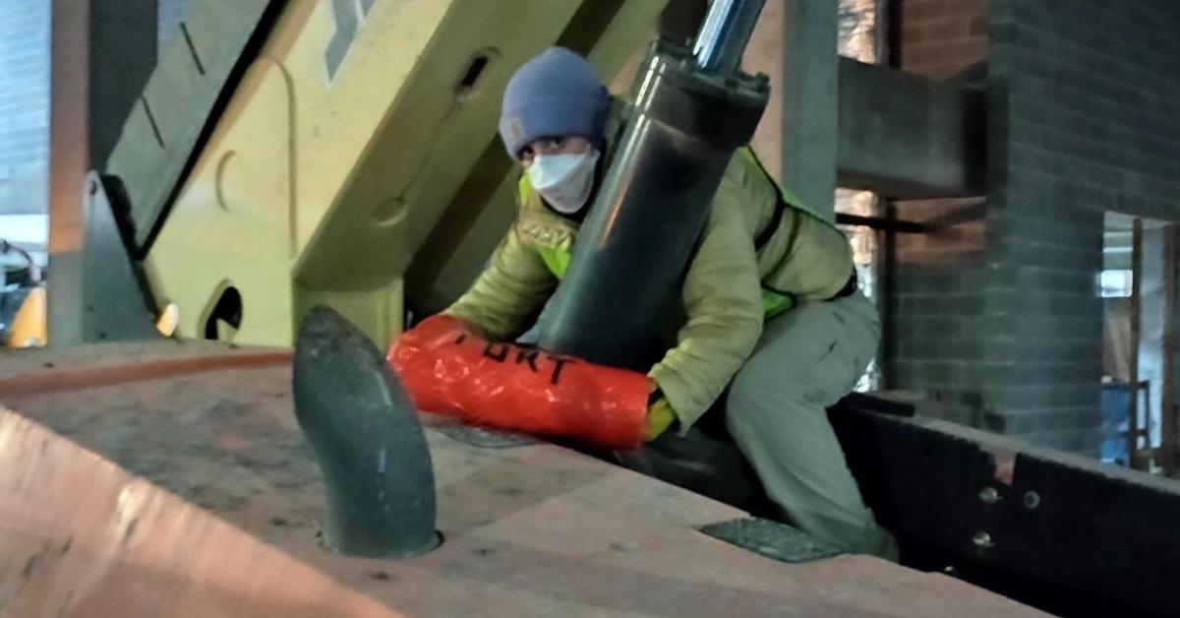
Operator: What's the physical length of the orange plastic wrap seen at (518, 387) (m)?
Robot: 0.46 m
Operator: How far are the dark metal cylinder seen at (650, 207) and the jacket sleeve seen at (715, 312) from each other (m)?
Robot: 0.23 m
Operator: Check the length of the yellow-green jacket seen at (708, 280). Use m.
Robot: 0.80 m
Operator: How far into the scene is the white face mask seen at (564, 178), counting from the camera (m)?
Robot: 3.59 m
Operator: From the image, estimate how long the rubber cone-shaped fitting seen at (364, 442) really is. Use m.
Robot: 0.34 m
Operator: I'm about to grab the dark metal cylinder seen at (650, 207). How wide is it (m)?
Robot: 0.20 m
